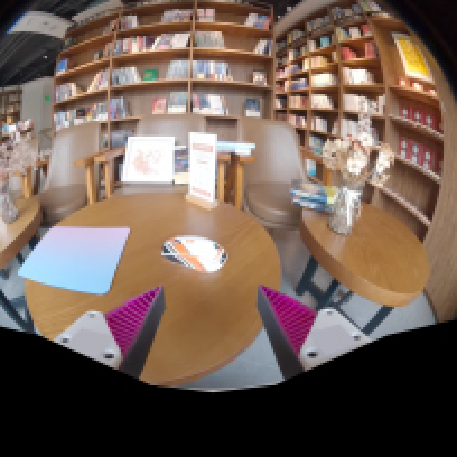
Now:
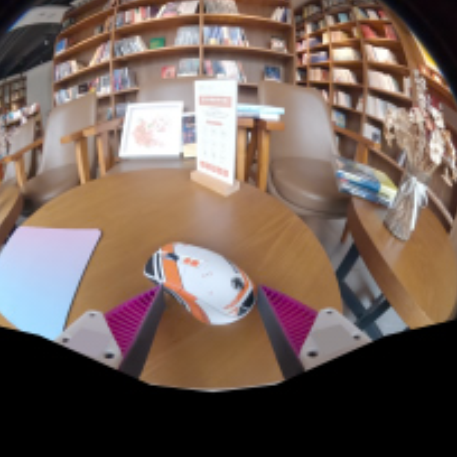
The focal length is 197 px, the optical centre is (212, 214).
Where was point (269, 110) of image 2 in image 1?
[243, 146]
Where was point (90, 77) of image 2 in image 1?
[88, 102]
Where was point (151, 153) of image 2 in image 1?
[148, 180]
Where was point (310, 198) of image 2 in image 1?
[275, 213]
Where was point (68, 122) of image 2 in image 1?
[74, 146]
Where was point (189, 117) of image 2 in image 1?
[179, 150]
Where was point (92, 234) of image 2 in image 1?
[123, 231]
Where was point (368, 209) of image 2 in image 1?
[316, 216]
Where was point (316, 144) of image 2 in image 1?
[286, 170]
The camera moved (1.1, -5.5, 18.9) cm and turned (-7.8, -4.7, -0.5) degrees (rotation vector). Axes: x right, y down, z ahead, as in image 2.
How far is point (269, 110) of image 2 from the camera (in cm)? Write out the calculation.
Same point in image 1: (243, 146)
Lens distortion: too large to triangulate
Estimated depth ≈ 58.4 cm
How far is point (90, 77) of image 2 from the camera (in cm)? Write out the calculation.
Same point in image 1: (88, 102)
Lens distortion: too large to triangulate
Estimated depth ≈ 141.8 cm
